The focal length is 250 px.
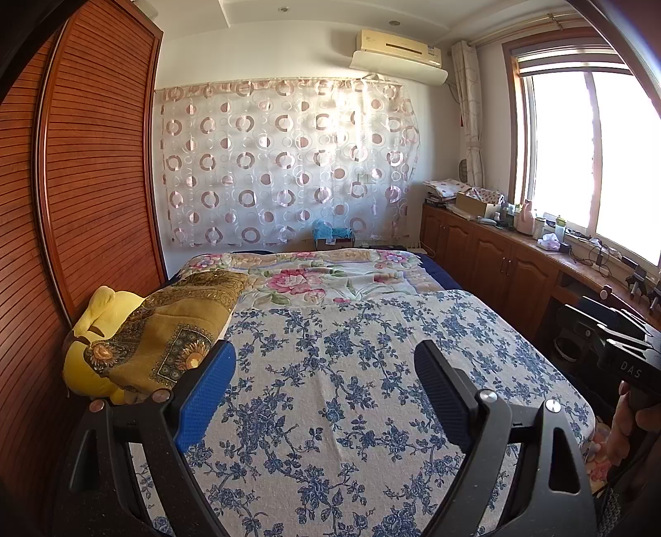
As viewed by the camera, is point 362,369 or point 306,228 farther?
point 306,228

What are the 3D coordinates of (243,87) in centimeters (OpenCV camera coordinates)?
(-63.7, -152.0, 154.4)

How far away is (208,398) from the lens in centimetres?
8.0

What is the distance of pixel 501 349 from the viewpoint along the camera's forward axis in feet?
1.25

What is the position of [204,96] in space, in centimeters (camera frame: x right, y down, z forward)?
(-96.2, -146.2, 150.3)

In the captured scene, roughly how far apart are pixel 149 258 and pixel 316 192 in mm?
1413

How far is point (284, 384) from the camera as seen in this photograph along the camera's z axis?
0.33 m

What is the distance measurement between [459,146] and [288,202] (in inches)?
68.66

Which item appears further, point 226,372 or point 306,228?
point 306,228

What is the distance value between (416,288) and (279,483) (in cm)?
107.9

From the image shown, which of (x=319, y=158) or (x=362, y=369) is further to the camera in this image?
(x=319, y=158)

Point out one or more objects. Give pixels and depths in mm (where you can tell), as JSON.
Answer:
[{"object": "wooden wardrobe", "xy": [83, 186]}, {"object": "pink floral blanket", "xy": [322, 277], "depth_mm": 1226}, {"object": "gold patterned cloth", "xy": [174, 331], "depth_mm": 309}, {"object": "yellow plush toy", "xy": [95, 326]}]

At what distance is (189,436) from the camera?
0.201ft

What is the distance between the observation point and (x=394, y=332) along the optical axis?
0.44 metres

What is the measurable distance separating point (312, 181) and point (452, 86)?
169.8 cm

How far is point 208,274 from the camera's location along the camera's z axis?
0.48 m

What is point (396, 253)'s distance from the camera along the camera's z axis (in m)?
1.58

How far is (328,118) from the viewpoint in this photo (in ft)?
5.83
